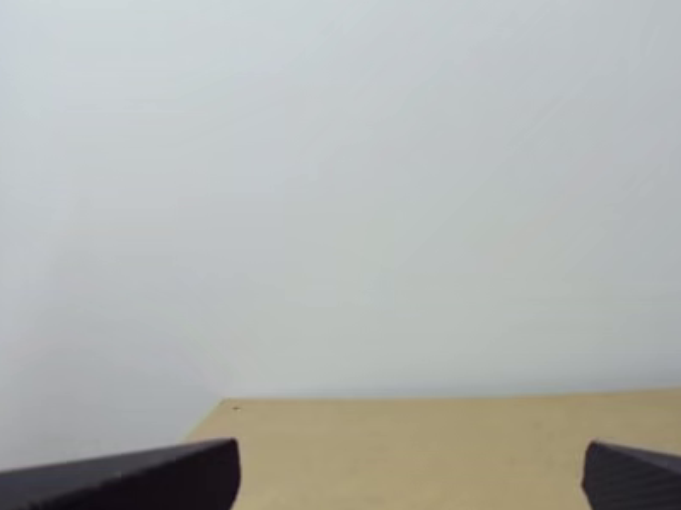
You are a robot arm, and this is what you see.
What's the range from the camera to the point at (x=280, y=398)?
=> Roughly 59.9 centimeters.
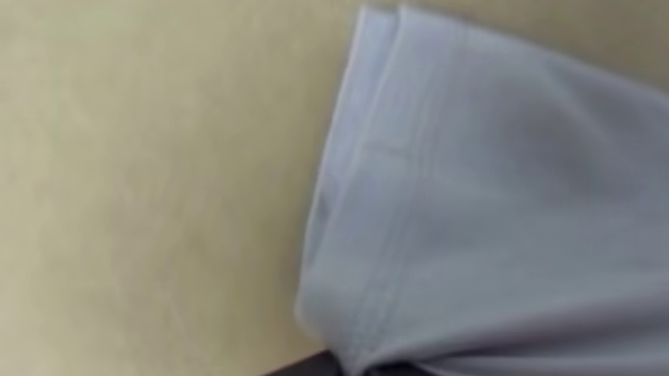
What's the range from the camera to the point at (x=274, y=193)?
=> Roughly 14.8 centimeters.
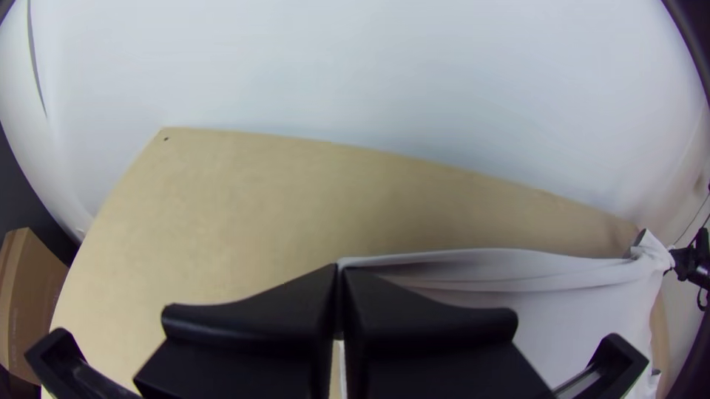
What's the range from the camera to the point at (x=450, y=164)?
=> Roughly 33.2 centimeters.
